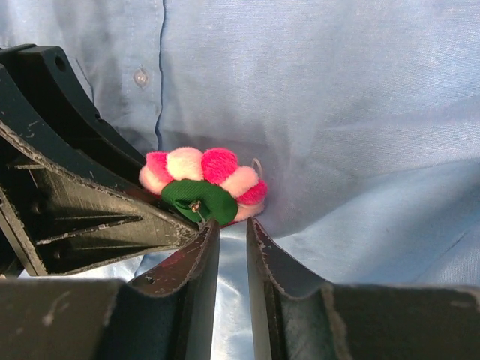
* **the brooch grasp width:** 0.037 m
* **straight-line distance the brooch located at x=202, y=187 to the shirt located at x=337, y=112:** 0.074 m
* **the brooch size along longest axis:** 0.066 m
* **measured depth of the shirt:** 0.136 m
